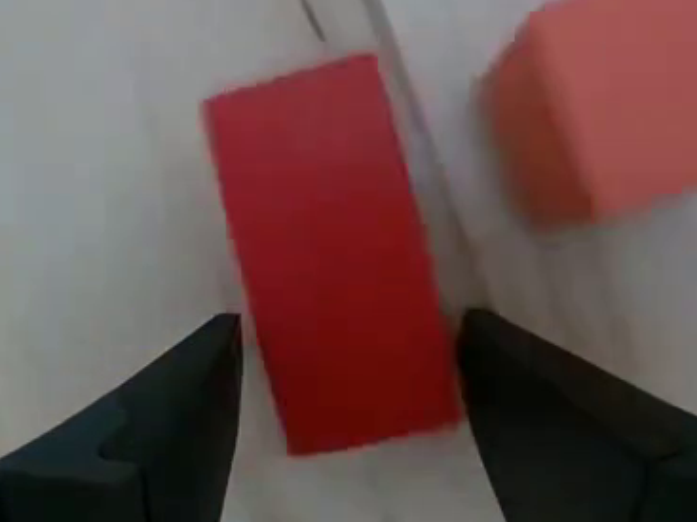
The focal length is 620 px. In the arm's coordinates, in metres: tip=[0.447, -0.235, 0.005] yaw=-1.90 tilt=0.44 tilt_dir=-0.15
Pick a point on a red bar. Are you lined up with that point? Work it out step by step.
Red bar: pixel (335, 251)
Spot straight below the gripper: (355, 340)
Error right in the picture ≈ -0.003 m
Error up in the picture ≈ 0.015 m
Picture right, in the arm's axes = (cos(yaw), sin(yaw)) = (cos(-1.90), sin(-1.90)) = (-0.323, -0.946)
Picture up, in the arm's axes = (-sin(yaw), cos(yaw)) = (0.946, -0.323)
Move = error right · picture right + error up · picture up = -0.003 · (-0.323, -0.946) + 0.015 · (0.946, -0.323) = (0.015, -0.002) m
Target = tip + move = (0.447, -0.235) + (0.015, -0.002) = (0.462, -0.237) m
Distance to move = √(0.015² + (-0.002)²) = 0.015 m
Lined up (within 0.02 m)? 0.015 < 0.02, so yes
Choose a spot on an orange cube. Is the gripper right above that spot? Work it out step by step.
Orange cube: pixel (648, 76)
Spot straight below the gripper: (355, 340)
Error right in the picture ≈ 0.038 m
Error up in the picture ≈ 0.037 m
Picture right, in the arm's axes = (cos(yaw), sin(yaw)) = (cos(-1.90), sin(-1.90)) = (-0.323, -0.946)
Picture up, in the arm's axes = (-sin(yaw), cos(yaw)) = (0.946, -0.323)
Move = error right · picture right + error up · picture up = 0.038 · (-0.323, -0.946) + 0.037 · (0.946, -0.323) = (0.023, -0.048) m
Target = tip + move = (0.447, -0.235) + (0.023, -0.048) = (0.470, -0.283) m
Distance to move = √(0.023² + (-0.048)²) = 0.053 m
Lined up (within 0.02 m)? 0.053 ≥ 0.02, so no
